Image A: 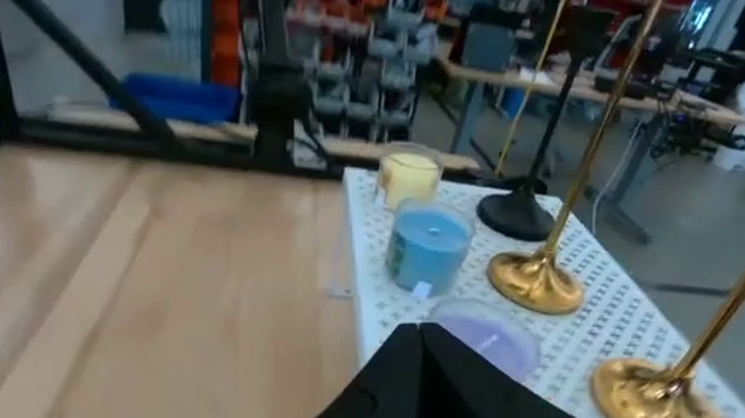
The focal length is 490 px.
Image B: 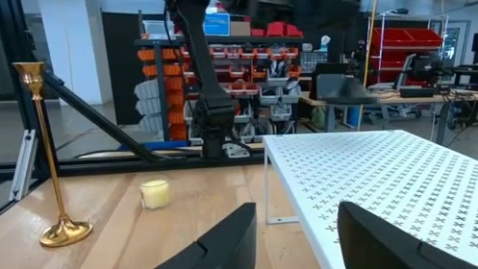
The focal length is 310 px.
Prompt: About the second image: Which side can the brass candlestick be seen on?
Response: left

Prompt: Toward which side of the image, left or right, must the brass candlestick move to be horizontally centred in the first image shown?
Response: left

